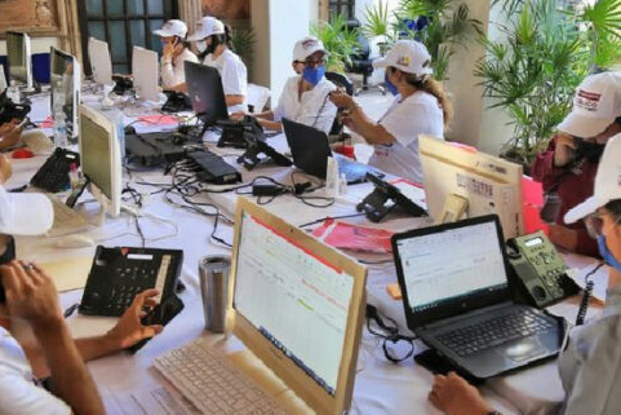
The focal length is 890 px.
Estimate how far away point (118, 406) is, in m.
1.747
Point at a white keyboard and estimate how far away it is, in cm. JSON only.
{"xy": [229, 398], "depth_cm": 173.1}
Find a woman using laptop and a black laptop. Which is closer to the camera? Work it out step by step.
Woman using laptop: pixel (403, 110), depth ≈ 334.0 cm
Black laptop: pixel (470, 299), depth ≈ 199.0 cm
Depths: 199.0 < 334.0
Closer: black laptop
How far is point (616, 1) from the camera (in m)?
4.191
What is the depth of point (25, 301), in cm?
154.9
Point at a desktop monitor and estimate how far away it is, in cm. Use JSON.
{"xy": [298, 309], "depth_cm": 165.4}
